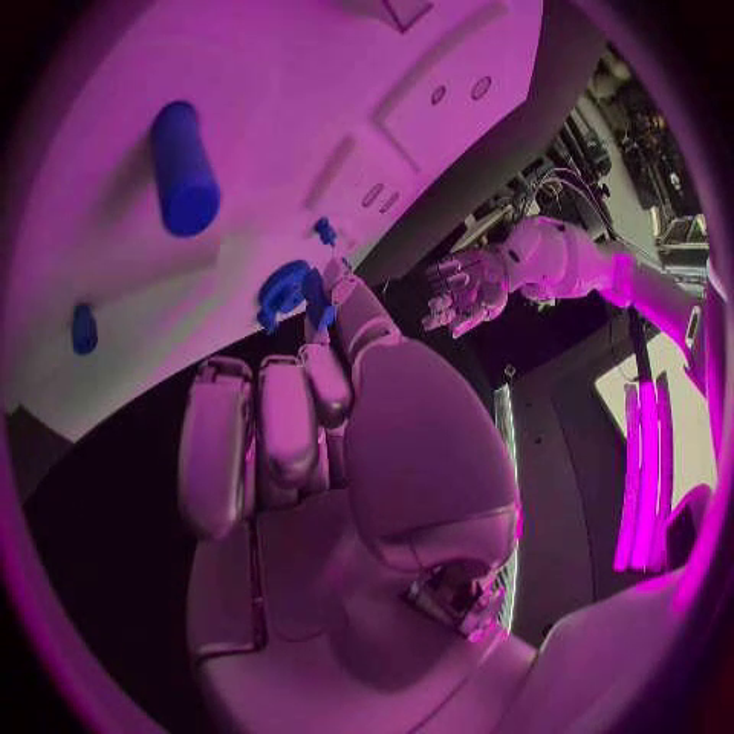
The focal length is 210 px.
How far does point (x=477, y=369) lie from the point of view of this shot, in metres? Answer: 2.265m
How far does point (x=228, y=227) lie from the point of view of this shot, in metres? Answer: 0.094m
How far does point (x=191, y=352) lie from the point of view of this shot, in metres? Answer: 0.161m
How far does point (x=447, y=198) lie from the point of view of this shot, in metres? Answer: 0.281m
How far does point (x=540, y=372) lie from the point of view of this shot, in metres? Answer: 2.156m
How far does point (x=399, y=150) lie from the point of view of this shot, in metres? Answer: 0.125m
